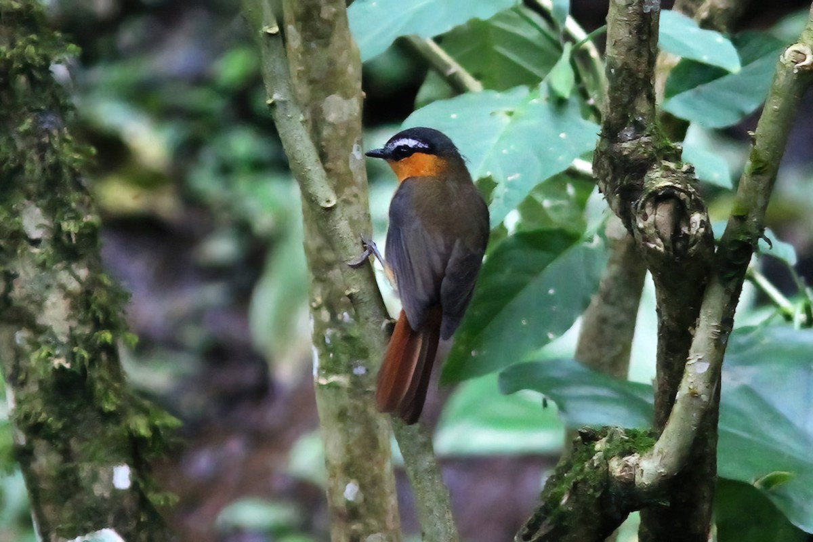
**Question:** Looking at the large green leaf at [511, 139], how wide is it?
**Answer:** 2.8 inches

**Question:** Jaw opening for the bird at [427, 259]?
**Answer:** 2.3 inches

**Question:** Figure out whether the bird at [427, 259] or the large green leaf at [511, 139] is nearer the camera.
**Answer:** The large green leaf

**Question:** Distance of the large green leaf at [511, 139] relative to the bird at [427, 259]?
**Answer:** 5.0 inches

